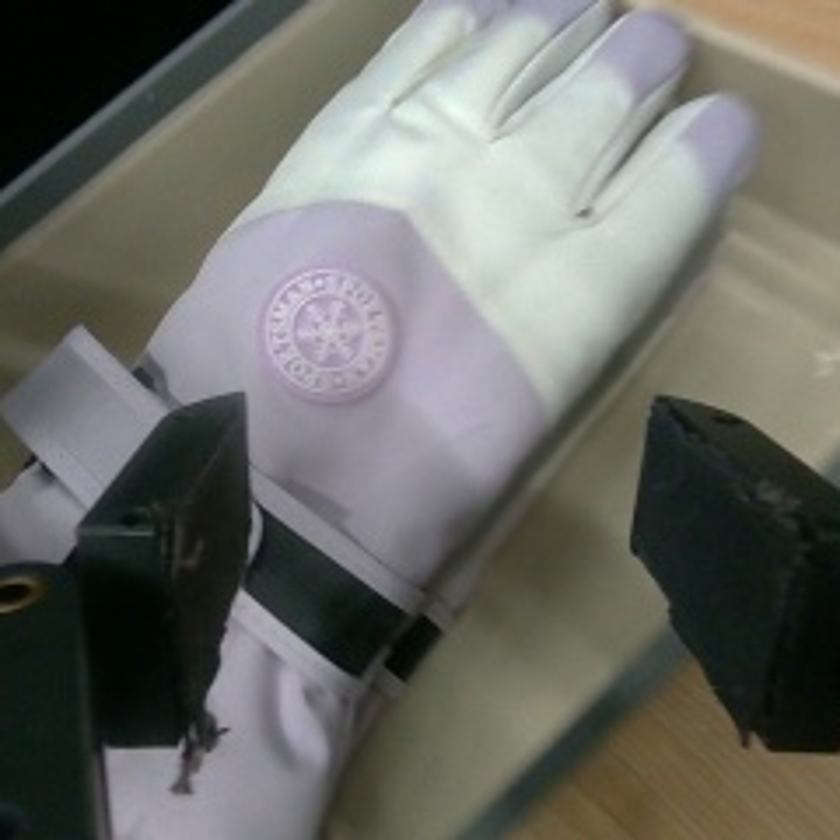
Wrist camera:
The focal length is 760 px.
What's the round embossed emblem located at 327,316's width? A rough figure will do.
3 centimeters

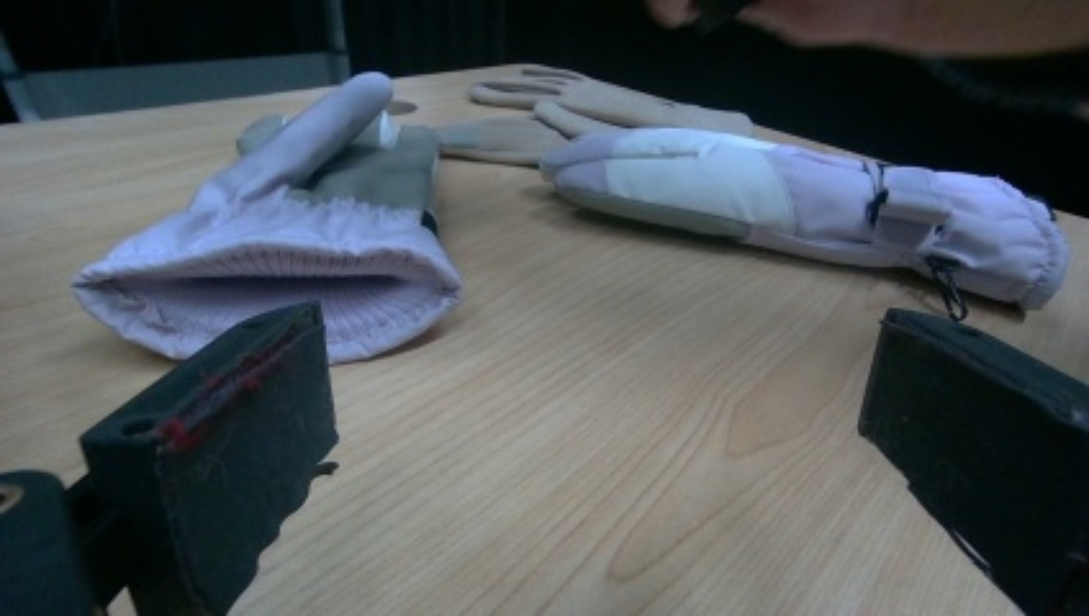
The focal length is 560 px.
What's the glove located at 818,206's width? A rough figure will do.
5 centimeters

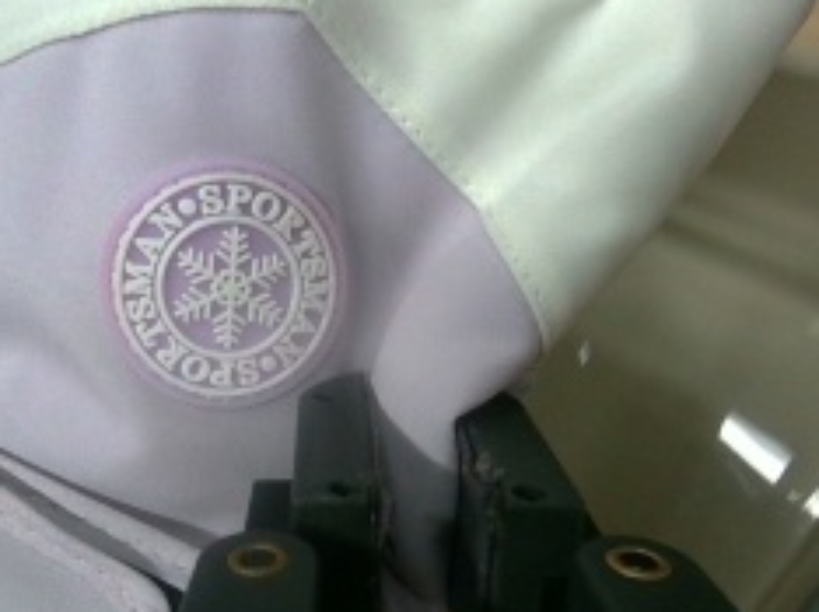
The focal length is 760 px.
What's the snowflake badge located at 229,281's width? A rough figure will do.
3 centimeters

